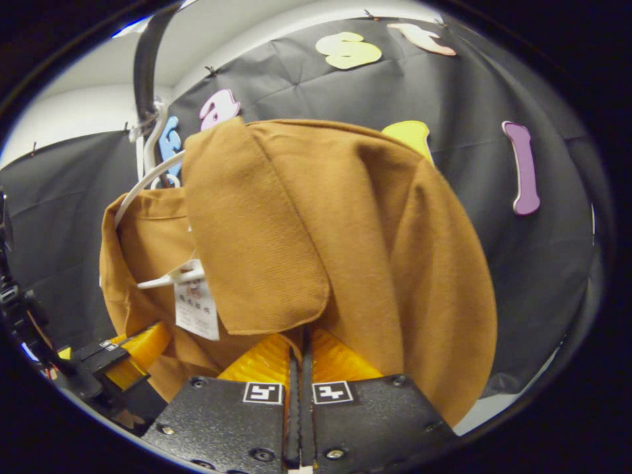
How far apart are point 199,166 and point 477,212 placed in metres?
0.53

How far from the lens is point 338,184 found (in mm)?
88

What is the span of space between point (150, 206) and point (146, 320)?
123 millimetres

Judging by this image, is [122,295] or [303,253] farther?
[122,295]

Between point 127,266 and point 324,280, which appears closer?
point 324,280

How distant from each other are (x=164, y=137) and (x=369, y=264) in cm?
116.3

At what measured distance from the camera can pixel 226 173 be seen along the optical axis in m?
0.09

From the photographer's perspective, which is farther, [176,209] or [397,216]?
[176,209]

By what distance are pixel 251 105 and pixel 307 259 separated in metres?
0.75

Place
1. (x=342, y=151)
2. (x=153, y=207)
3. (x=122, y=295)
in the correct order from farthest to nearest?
(x=153, y=207) → (x=122, y=295) → (x=342, y=151)

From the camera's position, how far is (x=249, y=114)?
0.58 m

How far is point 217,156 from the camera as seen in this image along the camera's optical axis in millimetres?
89

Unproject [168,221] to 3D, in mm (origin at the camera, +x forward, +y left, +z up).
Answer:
(152, 129, 16)

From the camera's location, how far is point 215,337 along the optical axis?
137mm

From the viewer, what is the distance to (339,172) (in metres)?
0.09

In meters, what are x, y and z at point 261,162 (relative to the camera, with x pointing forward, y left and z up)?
(0.086, 0.023, 0.037)

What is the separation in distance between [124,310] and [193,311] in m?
0.07

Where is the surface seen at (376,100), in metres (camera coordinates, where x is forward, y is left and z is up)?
(0.443, -0.173, 0.418)

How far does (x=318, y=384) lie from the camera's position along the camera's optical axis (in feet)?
0.21

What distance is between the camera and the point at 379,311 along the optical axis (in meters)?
0.09

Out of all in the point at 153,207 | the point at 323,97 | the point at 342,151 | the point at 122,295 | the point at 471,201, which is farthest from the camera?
the point at 323,97

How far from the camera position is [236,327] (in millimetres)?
90

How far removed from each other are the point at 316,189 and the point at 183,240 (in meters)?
0.12
